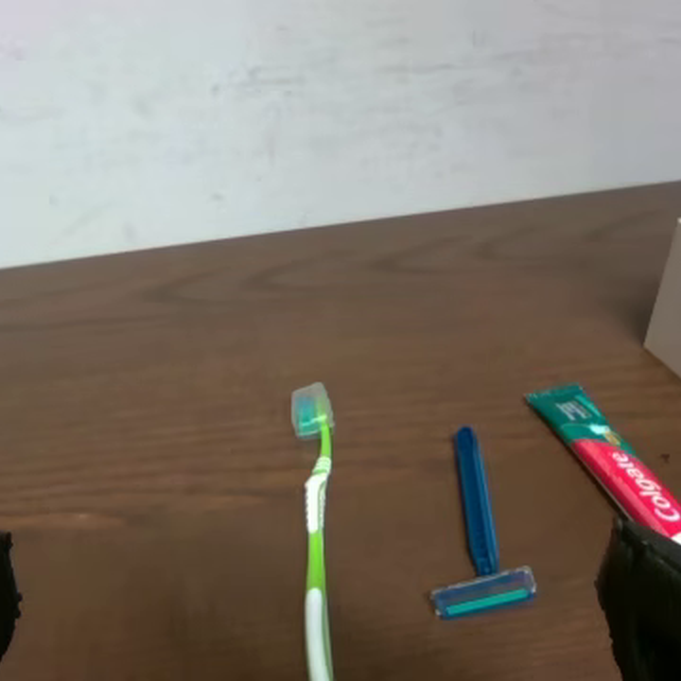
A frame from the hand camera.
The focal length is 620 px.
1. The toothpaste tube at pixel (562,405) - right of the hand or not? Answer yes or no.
yes
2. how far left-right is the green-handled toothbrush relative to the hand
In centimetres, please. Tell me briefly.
Just about 0.9 cm to the right.
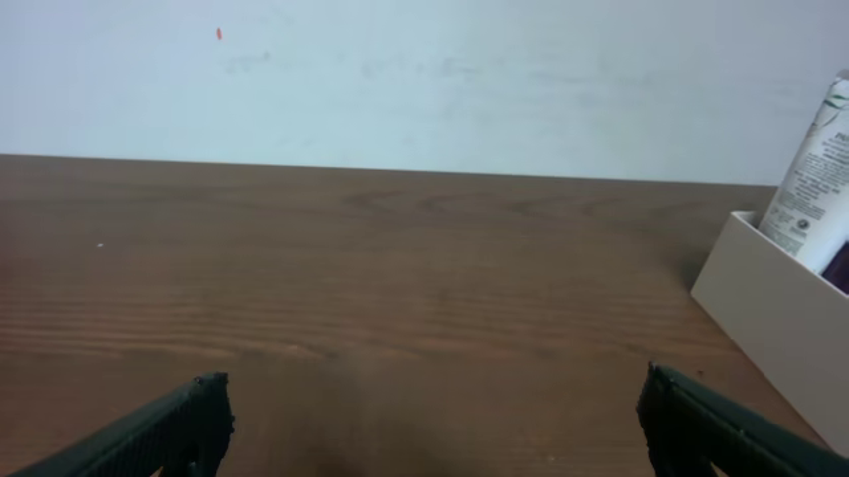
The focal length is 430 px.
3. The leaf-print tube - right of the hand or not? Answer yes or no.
yes
